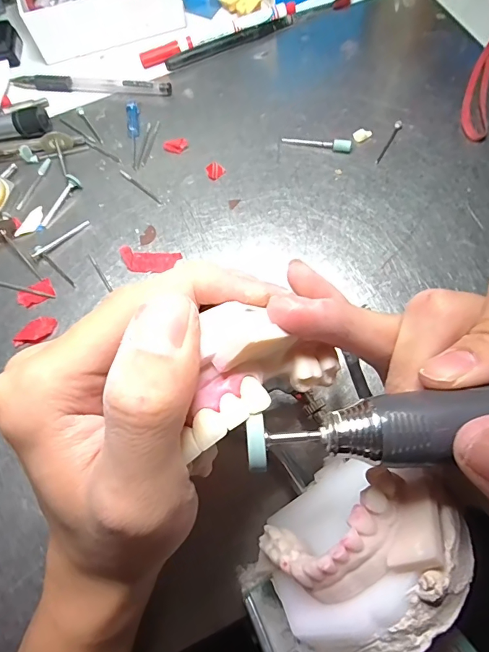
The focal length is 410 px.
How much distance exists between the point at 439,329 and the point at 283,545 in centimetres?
9.0

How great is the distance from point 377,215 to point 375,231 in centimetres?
1.2

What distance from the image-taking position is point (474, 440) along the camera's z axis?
0.09m

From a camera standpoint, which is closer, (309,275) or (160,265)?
(309,275)

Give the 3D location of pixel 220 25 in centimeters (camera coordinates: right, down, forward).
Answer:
(-2.0, -24.9, 33.9)

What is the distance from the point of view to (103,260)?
0.876 feet

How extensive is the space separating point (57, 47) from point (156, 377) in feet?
1.21

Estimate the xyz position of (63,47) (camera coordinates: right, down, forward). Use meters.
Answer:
(-0.151, -0.233, 0.342)

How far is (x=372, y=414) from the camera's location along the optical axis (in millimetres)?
110

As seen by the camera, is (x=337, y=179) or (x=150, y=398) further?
(x=337, y=179)

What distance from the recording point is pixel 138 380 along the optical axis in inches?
3.77

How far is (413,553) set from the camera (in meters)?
0.12

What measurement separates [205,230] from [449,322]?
18.2 cm

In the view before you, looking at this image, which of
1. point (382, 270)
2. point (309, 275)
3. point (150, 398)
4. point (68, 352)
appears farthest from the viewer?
point (382, 270)

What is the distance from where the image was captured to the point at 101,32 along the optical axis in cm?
34.1

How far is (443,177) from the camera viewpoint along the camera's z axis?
27.7 centimetres

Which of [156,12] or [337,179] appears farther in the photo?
[156,12]

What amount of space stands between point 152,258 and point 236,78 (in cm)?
17.4

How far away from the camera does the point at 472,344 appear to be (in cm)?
11.7

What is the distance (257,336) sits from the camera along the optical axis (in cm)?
12.1

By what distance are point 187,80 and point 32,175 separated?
14.3 centimetres

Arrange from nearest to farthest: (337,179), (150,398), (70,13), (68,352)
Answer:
(150,398), (68,352), (337,179), (70,13)

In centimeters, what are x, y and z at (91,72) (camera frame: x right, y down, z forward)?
(-12.6, -20.9, 33.7)
